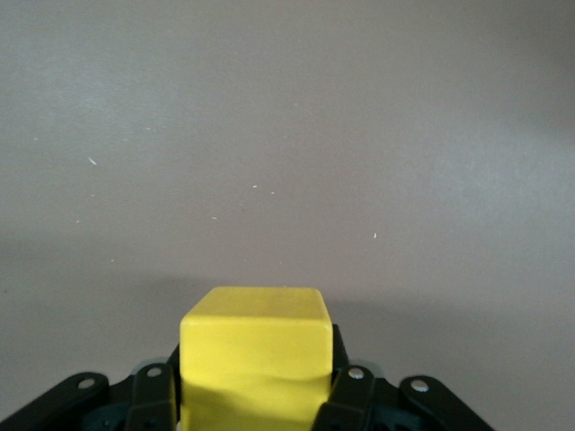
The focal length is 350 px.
**From this vantage point, how far off is point (516, 31)? In cm, please.**
24.4

**Point (402, 32) closer than 60 cm to the lens?**
yes

**Camera-to-point (352, 93) range? In cm, please.**
23.9

**Camera-to-point (252, 412) range? In cm, please.**
10.9

**How far is point (247, 171) from where the picture was taken? In cm, please.**
23.8

**Is point (302, 106) more than 10 cm from where the picture was taken?**
yes

**Taking depth into account, what's the distance between point (434, 36) and point (516, 31)? In cm, please.**
5.9

